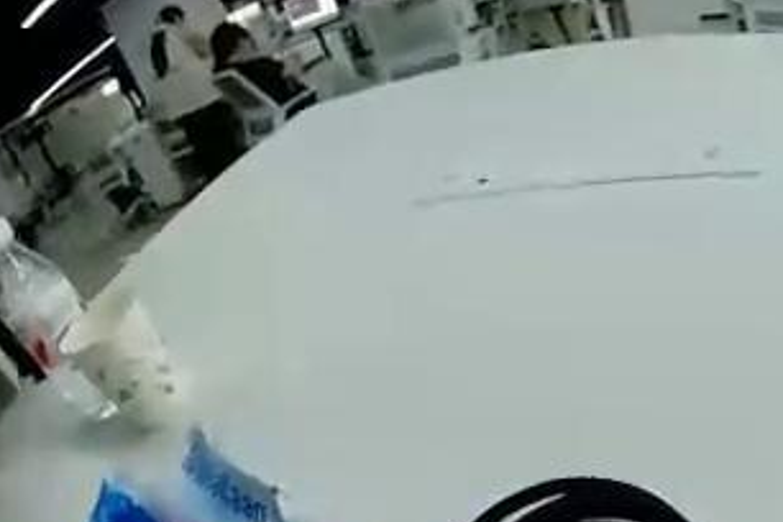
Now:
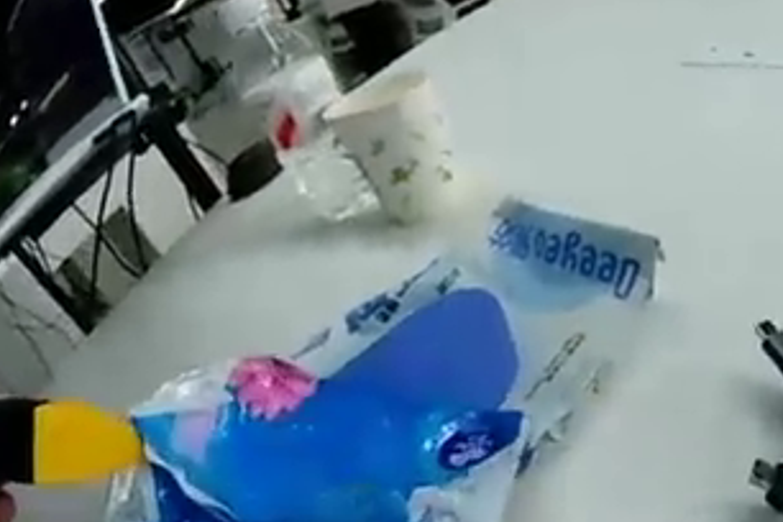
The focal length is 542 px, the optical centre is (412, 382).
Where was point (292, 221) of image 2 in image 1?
[67, 421]
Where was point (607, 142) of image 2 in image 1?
[314, 325]
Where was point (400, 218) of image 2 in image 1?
[141, 425]
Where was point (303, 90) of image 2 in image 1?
[47, 316]
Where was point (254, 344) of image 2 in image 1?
out of view
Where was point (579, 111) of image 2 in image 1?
[305, 283]
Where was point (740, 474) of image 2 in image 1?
out of view
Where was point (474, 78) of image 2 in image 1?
[239, 235]
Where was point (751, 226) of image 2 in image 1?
[405, 427]
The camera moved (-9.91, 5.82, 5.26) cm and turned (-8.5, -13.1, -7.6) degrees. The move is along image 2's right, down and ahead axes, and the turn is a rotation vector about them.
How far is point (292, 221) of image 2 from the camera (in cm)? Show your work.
Match in image 1: (67, 421)
Lens distortion: too large to triangulate
Estimated depth ~ 40.6 cm
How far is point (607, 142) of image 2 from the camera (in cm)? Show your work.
Match in image 1: (314, 325)
Lens distortion: too large to triangulate
Estimated depth ~ 30.6 cm
